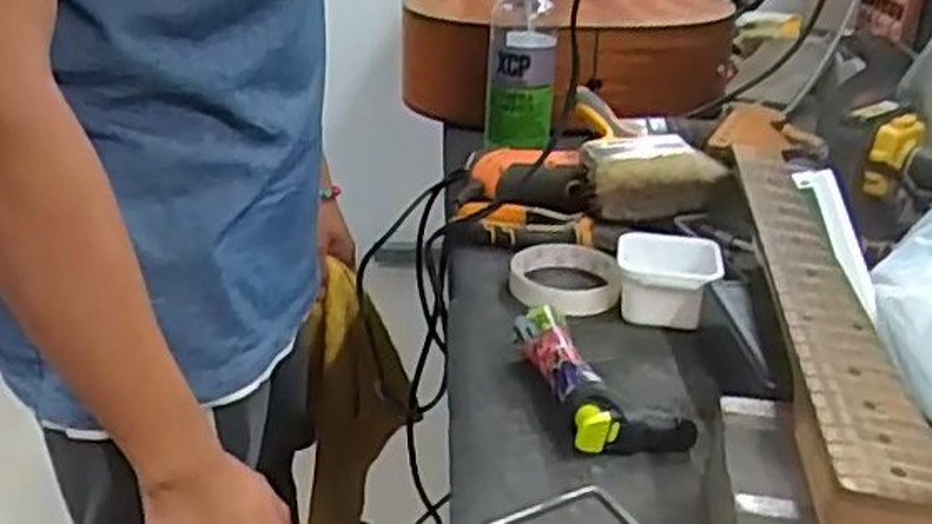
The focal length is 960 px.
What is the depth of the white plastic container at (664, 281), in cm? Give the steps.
Endpoints: (618, 267), (724, 267)
Physical size ≈ 7.7 cm
Apparent size = 724 − 618 = 106 px
Depth = focal length × physical size ÷ apparent size = 960 × 7.7 ÷ 106 = 69.7 cm
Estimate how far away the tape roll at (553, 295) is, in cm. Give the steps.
Endpoints: (508, 280), (620, 280)
Physical size ≈ 8.5 cm
Apparent size = 620 − 508 = 112 px
Depth = focal length × physical size ÷ apparent size = 960 × 8.5 ÷ 112 = 72.9 cm
